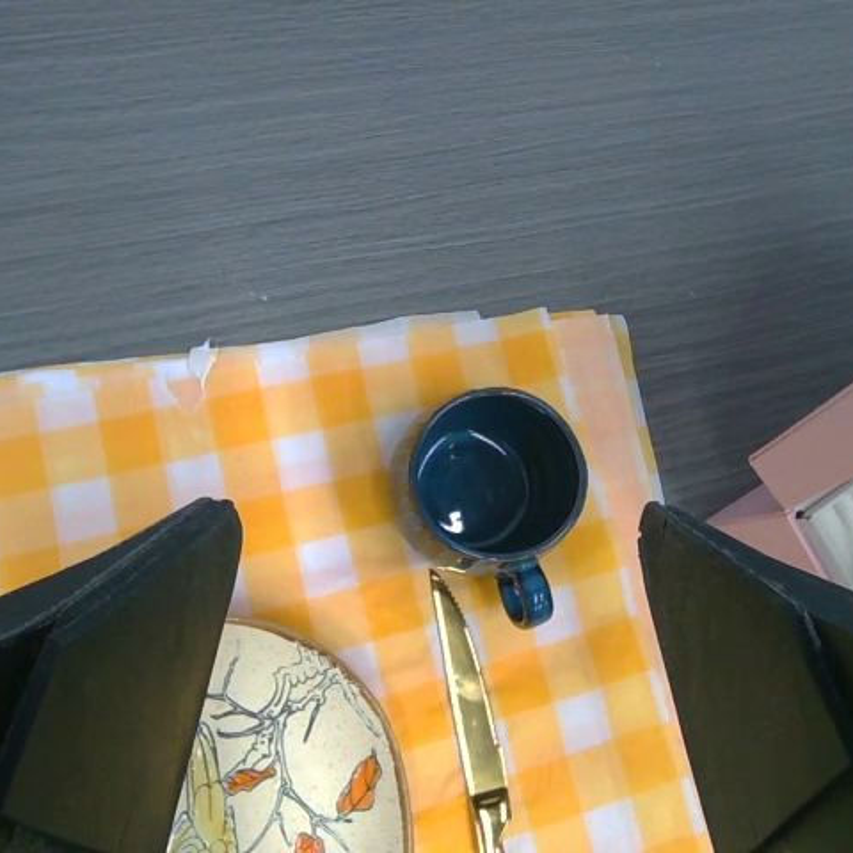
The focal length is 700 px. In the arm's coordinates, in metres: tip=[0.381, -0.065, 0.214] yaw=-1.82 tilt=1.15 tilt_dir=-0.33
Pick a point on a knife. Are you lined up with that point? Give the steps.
Knife: at (480, 756)
Going straight down, the gripper lands at: (372, 572)
Gap right in the picture ~ 0.052 m
Gap up in the picture ~ -0.083 m
Picture right, in the arm's axes = (cos(yaw), sin(yaw)) = (cos(-1.82), sin(-1.82)) = (-0.247, -0.969)
Picture up, in the arm's axes = (-sin(yaw), cos(yaw)) = (0.969, -0.247)
Move = gap right * picture right + gap up * picture up = 0.052 * (-0.247, -0.969) + (-0.083) * (0.969, -0.247) = (-0.093, -0.030) m
Target = tip + move = (0.381, -0.065) + (-0.093, -0.030) = (0.288, -0.095) m
Distance to move = sqrt((-0.093)**2 + (-0.030)**2) = 0.098 m
Lined up (within 0.02 m)? 0.098 >= 0.02, so no
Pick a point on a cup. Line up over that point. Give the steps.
Cup: at (489, 475)
Going straight down, the gripper lands at: (372, 572)
Gap right in the picture ~ 0.056 m
Gap up in the picture ~ 0.048 m
Picture right, in the arm's axes = (cos(yaw), sin(yaw)) = (cos(-1.82), sin(-1.82)) = (-0.247, -0.969)
Picture up, in the arm's axes = (-sin(yaw), cos(yaw)) = (0.969, -0.247)
Move = gap right * picture right + gap up * picture up = 0.056 * (-0.247, -0.969) + 0.048 * (0.969, -0.247) = (0.033, -0.066) m
Target = tip + move = (0.381, -0.065) + (0.033, -0.066) = (0.414, -0.131) m
Distance to move = sqrt(0.033**2 + (-0.066)**2) = 0.074 m
Lined up to begin with (within 0.02 m)? 0.074 >= 0.02, so no
